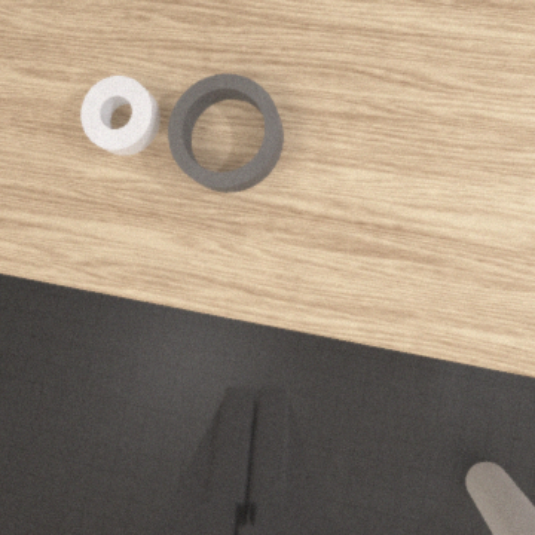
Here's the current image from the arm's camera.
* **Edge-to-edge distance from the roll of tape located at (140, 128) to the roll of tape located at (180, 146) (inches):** 0.8
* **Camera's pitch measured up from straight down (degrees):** 11
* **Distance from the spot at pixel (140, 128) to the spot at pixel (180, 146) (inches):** 1.8
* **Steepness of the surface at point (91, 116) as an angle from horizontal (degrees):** 0
